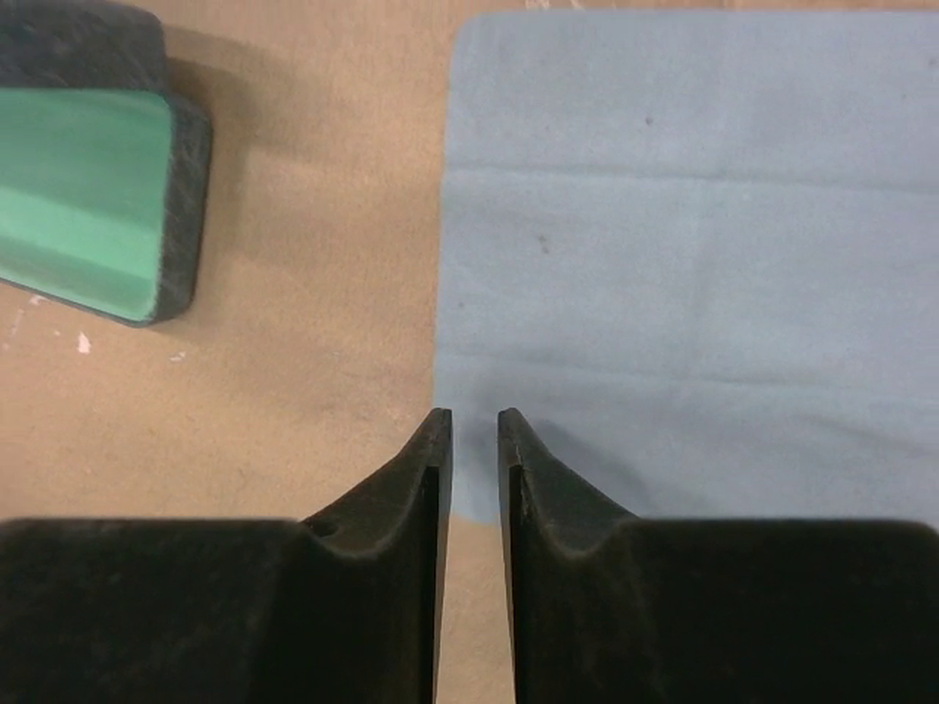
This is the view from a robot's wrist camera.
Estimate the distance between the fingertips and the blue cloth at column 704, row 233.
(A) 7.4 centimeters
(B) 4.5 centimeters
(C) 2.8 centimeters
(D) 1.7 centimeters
(A) 7.4 centimeters
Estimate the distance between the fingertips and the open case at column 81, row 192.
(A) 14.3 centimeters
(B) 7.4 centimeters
(A) 14.3 centimeters
